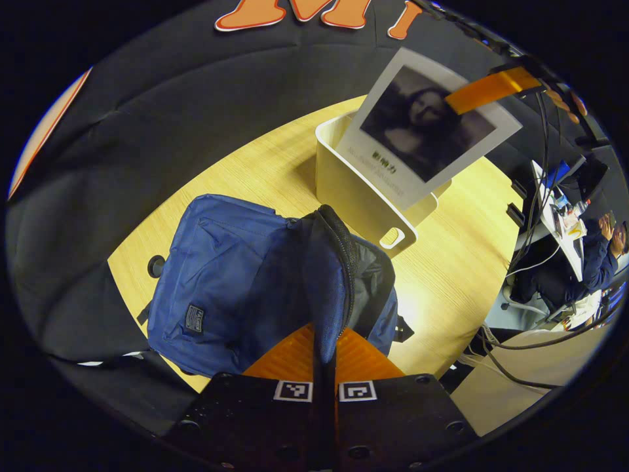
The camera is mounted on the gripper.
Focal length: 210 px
I want to know how far the white bookshelf near [358, 190] is from the camera. Answer: Approximately 12.2 in.
depth check: the counter near [462, 262] beyond the schoolbag near [227, 282]? True or false? Answer: true
I'm trying to figure out if the surface at [194, 368] or the surface at [318, 379] is closer to the camera. Which? Answer: The surface at [318, 379] sits closer.
